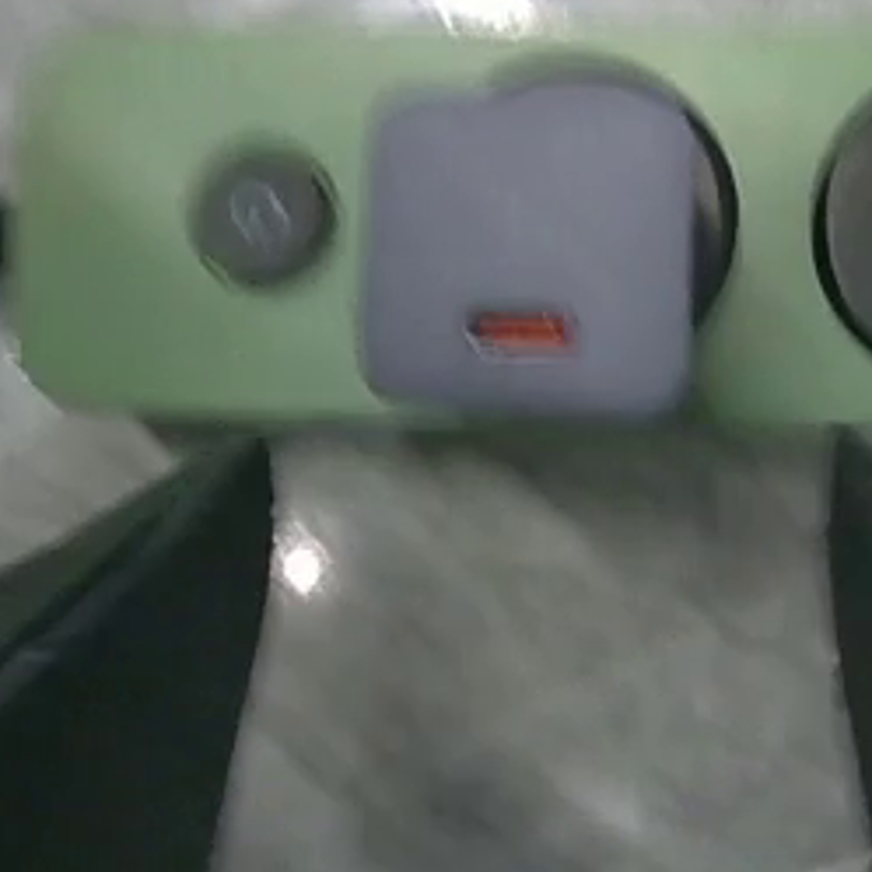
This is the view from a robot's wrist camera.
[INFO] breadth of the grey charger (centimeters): 2.8
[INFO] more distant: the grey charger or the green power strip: green power strip
